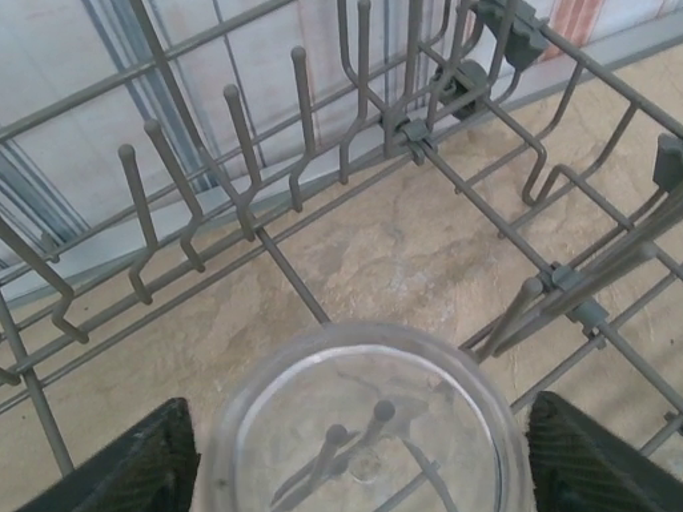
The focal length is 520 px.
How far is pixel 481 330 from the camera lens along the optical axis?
0.234 meters

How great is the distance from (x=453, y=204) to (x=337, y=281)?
0.251 ft

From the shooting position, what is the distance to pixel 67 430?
0.236 metres

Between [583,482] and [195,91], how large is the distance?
0.243m

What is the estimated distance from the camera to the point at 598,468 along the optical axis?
6.9 cm

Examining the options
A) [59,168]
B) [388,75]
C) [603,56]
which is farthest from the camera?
[603,56]

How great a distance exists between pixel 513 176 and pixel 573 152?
42 mm

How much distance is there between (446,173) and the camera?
244mm

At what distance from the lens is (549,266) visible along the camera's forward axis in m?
0.216

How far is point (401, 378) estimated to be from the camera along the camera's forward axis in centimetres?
9.9

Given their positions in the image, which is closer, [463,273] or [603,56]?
[463,273]

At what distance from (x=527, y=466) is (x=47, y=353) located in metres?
0.190

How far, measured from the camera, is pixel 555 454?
0.081 metres

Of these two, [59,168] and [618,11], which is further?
[618,11]

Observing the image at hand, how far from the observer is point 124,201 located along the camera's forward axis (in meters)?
0.295

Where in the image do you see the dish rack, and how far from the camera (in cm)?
[364,59], 25.5 cm

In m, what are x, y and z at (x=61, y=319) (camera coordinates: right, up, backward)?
(-0.121, -0.028, -0.226)

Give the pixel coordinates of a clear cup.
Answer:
(364,458)

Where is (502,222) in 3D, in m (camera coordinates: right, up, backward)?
(0.072, 0.015, -0.229)
